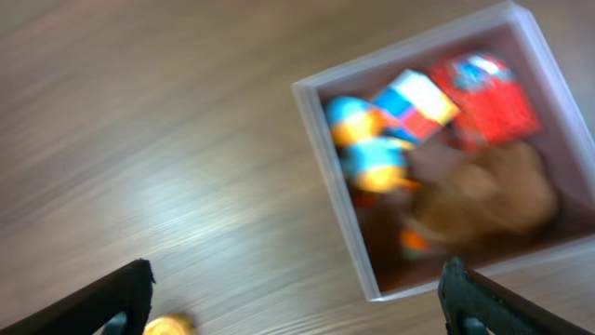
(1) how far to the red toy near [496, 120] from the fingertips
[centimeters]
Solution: 25.7 cm
